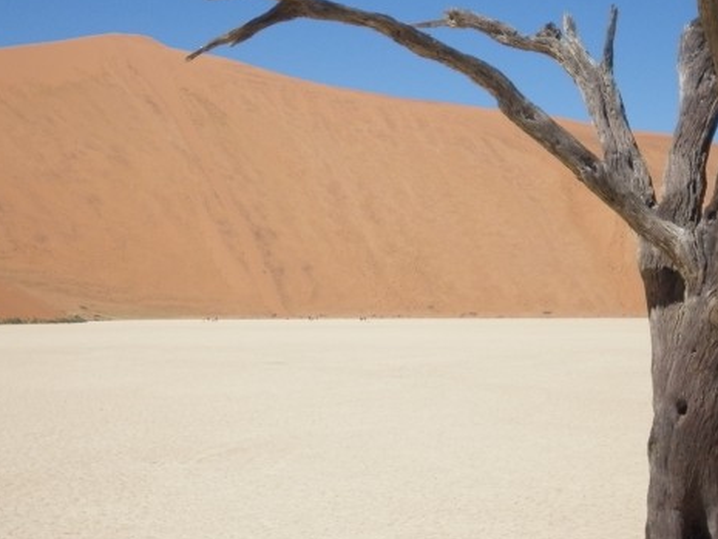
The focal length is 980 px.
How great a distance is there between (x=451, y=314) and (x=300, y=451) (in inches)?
1641

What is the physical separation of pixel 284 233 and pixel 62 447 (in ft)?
148

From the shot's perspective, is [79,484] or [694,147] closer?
[694,147]

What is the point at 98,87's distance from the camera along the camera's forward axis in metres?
62.9

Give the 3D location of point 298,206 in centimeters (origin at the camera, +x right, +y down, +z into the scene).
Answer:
(-362, -388, 5931)

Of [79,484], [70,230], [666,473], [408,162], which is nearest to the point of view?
[666,473]

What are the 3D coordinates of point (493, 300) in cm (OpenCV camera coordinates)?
(747, 165, 5492)

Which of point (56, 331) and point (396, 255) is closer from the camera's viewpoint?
point (56, 331)

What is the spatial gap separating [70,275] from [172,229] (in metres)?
6.86

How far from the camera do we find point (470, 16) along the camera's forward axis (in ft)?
15.6

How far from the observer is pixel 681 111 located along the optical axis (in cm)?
451

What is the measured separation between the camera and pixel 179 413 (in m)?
14.0

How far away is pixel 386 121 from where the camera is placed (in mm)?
73117

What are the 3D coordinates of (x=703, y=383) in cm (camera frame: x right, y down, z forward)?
(146, 48, 421)

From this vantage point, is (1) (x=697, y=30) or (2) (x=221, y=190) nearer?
(1) (x=697, y=30)

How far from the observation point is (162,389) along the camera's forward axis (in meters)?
16.6

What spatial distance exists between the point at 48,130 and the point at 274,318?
21310 millimetres

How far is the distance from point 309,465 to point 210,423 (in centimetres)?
296

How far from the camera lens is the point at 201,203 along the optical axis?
183 feet

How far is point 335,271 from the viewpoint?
54.8m

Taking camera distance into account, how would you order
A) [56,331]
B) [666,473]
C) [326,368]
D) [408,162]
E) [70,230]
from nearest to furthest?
[666,473] < [326,368] < [56,331] < [70,230] < [408,162]

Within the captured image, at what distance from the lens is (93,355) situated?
23117 millimetres

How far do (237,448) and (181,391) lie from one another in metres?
5.31
